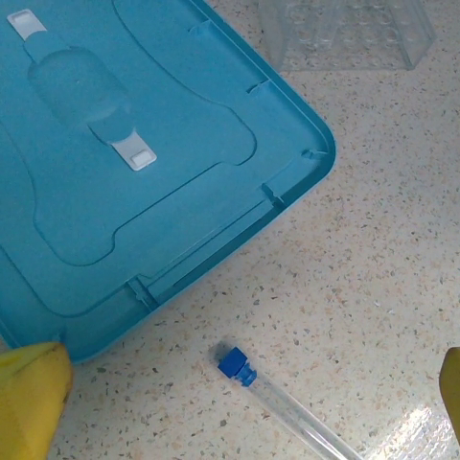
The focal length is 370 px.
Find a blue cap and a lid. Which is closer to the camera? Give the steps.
Blue cap: at (235, 366), depth ≈ 20.8 cm
Lid: at (125, 141), depth ≈ 25.5 cm
Comparison: 20.8 < 25.5
Closer: blue cap
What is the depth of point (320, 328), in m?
0.235
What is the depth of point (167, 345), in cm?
21.7
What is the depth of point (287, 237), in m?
0.255
